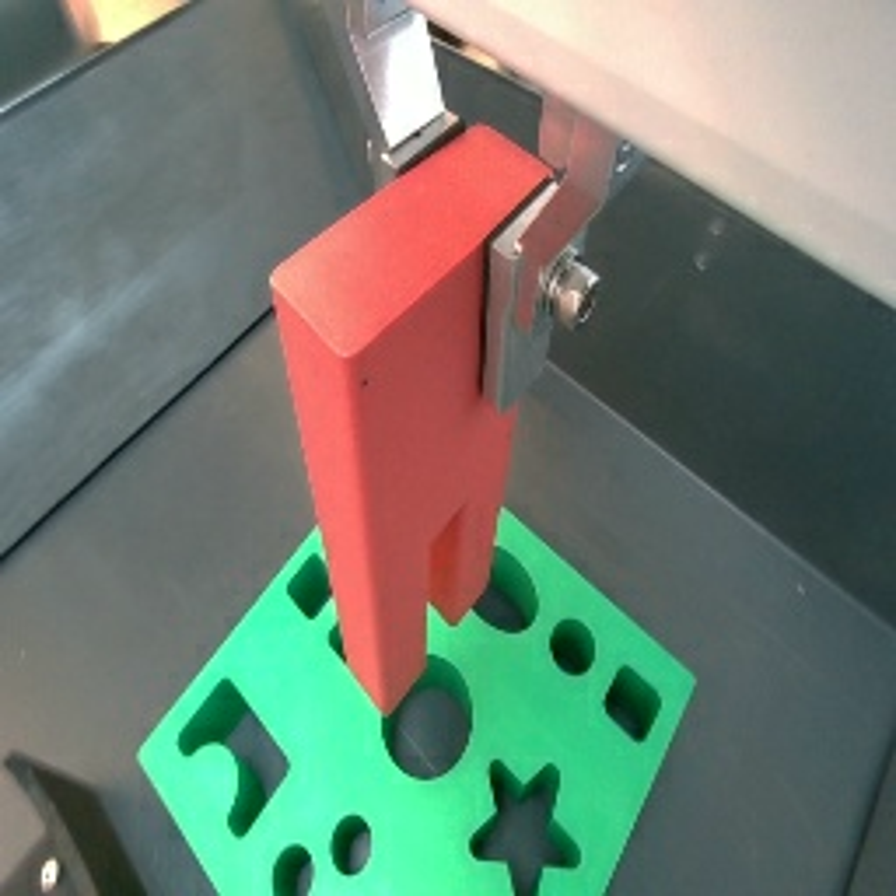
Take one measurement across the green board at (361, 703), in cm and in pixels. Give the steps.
True span ≈ 29.4 cm
Edge pixels: (180, 703), (687, 703)
Apparent span = 687 - 180 = 507 px
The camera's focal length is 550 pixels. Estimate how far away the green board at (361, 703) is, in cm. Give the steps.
Depth = focal length · true span / apparent span = 550 · 29.4 / 507 = 31.9 cm
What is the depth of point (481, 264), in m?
0.12
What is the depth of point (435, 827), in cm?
28.7
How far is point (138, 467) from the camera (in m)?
0.46
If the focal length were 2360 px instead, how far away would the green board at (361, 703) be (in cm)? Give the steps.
Depth = focal length · true span / apparent span = 2360 · 29.4 / 507 = 136.9 cm
